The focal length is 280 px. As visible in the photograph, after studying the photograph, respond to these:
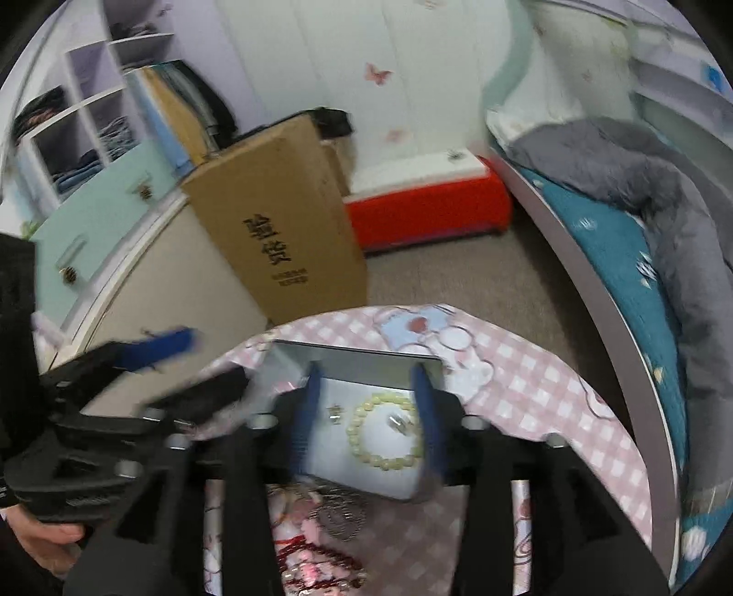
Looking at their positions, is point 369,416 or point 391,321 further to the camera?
point 391,321

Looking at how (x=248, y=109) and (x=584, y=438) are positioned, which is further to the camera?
(x=248, y=109)

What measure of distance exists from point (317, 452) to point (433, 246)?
1.337 meters

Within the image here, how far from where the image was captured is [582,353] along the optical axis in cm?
80.9

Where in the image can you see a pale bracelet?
(382, 431)

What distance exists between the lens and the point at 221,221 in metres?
0.879

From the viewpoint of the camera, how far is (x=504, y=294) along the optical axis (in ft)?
3.647

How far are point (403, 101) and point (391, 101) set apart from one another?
0.204 ft

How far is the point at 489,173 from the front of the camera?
1122mm

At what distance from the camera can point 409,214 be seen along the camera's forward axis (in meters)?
1.256

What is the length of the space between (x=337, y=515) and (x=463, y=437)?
0.172m

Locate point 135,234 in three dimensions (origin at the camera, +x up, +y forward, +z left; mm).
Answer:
(217, 699, 775)

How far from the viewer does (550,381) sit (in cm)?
19.4

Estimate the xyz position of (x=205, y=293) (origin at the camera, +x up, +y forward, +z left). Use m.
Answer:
(0.019, 0.907, 0.578)

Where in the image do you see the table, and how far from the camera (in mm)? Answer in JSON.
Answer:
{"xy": [526, 366], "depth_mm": 209}

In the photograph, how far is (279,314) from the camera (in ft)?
4.063

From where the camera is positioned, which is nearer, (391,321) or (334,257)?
(391,321)

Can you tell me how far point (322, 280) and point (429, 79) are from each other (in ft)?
3.652

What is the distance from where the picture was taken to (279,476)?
0.211ft
